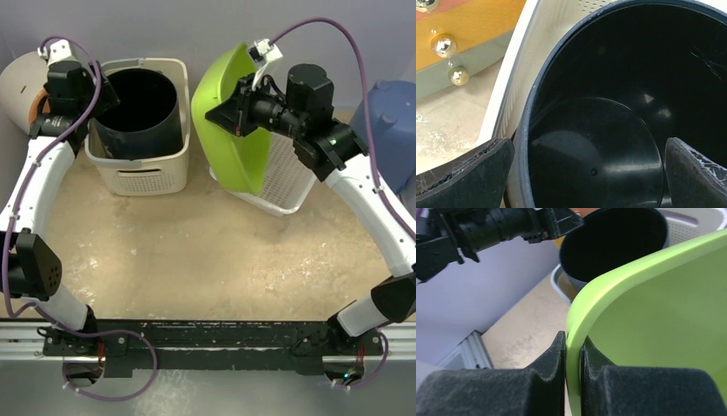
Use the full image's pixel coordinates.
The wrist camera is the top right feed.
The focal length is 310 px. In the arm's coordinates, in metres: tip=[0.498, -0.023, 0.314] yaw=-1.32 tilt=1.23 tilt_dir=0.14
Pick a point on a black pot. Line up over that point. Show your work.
Black pot: at (698, 81)
Going straight down, the gripper lands at: (530, 189)
Offset right in the image ≈ 0.144 m
Offset up in the image ≈ 0.094 m
Image right, in the arm's axes = (cos(yaw), sin(yaw)) = (cos(-1.32), sin(-1.32)) = (0.248, -0.969)
Image up, in the arm's axes = (-sin(yaw), cos(yaw)) = (0.969, 0.248)
Move = offset right * image right + offset up * image up = 0.144 * (0.248, -0.969) + 0.094 * (0.969, 0.248) = (0.127, -0.116) m
Goal = tip + move = (0.498, -0.023) + (0.127, -0.116) = (0.625, -0.139) m
Distance to move = sqrt(0.127^2 + (-0.116)^2) = 0.172 m
Already lined up (within 0.02 m)? 0.172 >= 0.02, so no
